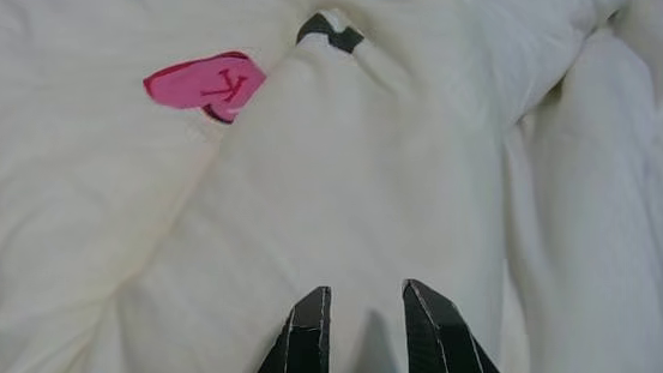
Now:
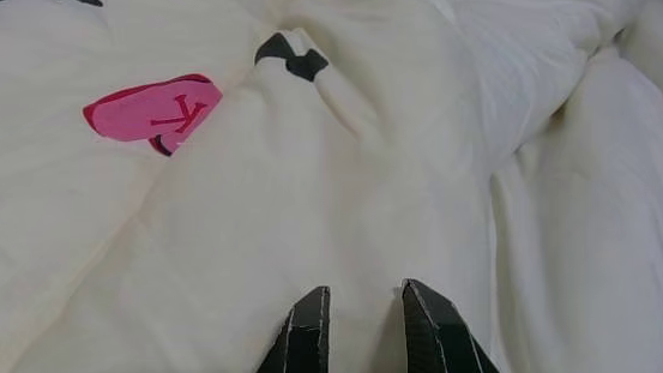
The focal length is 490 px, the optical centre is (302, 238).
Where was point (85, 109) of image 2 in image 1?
[144, 81]
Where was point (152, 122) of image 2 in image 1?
[203, 93]
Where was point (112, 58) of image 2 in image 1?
[159, 37]
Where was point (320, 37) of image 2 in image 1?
[355, 16]
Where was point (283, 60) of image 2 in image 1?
[325, 35]
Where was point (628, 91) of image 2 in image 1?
[621, 68]
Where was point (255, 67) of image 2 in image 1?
[299, 43]
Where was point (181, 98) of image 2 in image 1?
[225, 72]
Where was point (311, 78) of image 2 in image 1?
[350, 51]
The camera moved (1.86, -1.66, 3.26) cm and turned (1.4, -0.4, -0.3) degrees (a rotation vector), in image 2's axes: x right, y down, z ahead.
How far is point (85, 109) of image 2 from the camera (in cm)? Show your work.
Same point in image 1: (144, 81)
Lens distortion: small
With the camera's turn undone = (144, 81) rotated by (-1.4, 0.4, 0.3) degrees = (150, 94)
Parallax in x = 150 - 85 = 65 px
Pixels from centre = 150 - 302 = -152 px
Depth = (focal length * move right - pixels from centre * move ahead) / parallax = (490 * 1.86 - (-152) * 3.26) / 65 = (911.4 - (-495.52)) / 65 = 1406.92 / 65 = 21.6 cm
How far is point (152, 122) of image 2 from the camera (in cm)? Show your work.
Same point in image 1: (203, 93)
Lens distortion: small
With the camera's turn undone = (203, 93) rotated by (-1.4, 0.4, 0.3) degrees = (208, 106)
Parallax in x = 208 - 152 = 56 px
Pixels from centre = 208 - 302 = -94 px
Depth = (focal length * move right - pixels from centre * move ahead) / parallax = (490 * 1.86 - (-94) * 3.26) / 56 = (911.4 - (-306.44)) / 56 = 1217.84 / 56 = 21.7 cm
